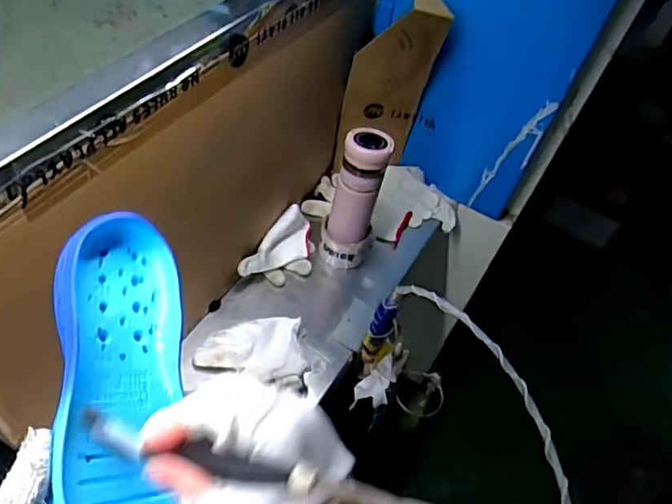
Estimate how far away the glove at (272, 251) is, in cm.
89.8
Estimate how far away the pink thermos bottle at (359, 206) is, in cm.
85.6
